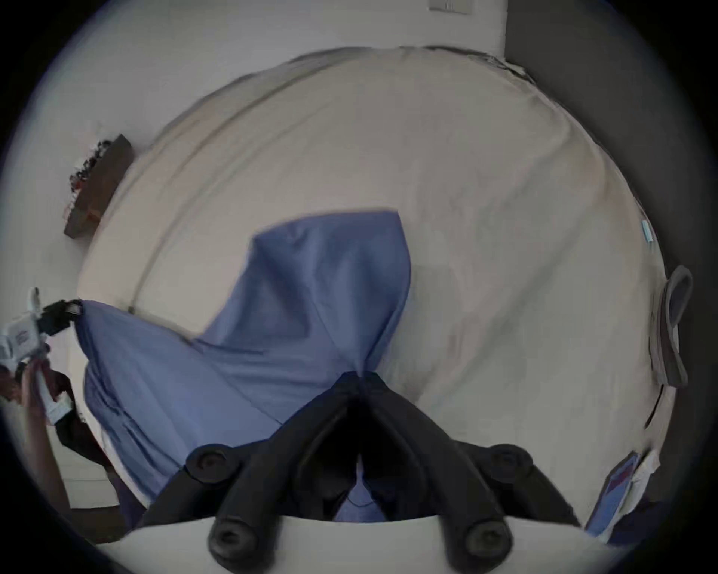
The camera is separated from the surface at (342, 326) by 15 cm.
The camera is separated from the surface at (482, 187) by 18 cm.
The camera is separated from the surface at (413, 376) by 14 cm.
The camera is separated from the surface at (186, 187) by 27 cm.
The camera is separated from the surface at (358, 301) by 15 cm.
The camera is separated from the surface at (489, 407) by 12 cm.
